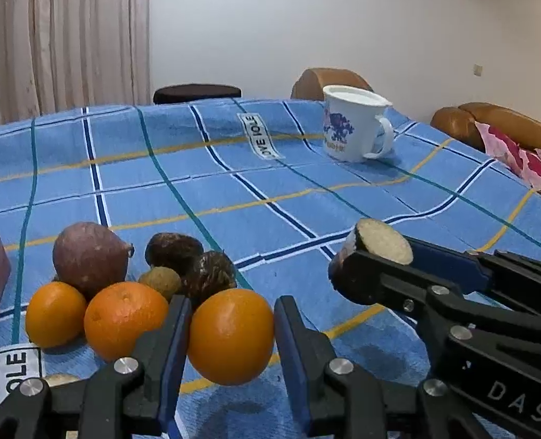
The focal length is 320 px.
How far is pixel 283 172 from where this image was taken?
38.6 centimetres

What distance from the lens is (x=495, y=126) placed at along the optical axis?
205.4cm

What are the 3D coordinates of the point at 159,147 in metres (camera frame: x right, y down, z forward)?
(-0.144, -0.095, 0.393)

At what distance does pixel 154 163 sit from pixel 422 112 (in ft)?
8.997

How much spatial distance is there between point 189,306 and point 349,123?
0.377 m

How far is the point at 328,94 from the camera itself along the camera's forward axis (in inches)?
16.65

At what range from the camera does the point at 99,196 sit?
0.960 feet

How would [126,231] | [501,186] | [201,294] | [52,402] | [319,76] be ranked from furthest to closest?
1. [319,76]
2. [501,186]
3. [126,231]
4. [201,294]
5. [52,402]

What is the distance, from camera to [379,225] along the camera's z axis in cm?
15.0

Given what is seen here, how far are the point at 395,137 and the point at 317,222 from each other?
0.962ft

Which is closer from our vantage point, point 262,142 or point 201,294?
point 201,294

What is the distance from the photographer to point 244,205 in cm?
30.3

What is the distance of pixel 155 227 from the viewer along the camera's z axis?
25.6cm

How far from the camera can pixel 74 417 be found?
5.7cm

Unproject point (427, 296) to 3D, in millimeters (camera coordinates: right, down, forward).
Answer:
(56, 27, 102)

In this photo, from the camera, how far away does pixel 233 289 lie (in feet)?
0.419

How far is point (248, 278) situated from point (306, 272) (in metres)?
0.042

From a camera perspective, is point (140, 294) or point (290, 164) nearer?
point (140, 294)

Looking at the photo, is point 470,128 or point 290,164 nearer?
point 290,164

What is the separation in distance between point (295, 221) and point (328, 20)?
2500mm

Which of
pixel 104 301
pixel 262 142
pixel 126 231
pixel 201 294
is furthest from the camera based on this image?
pixel 262 142

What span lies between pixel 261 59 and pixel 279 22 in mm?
355

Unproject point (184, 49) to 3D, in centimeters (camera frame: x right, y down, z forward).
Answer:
(-66.8, -140.2, 228.3)
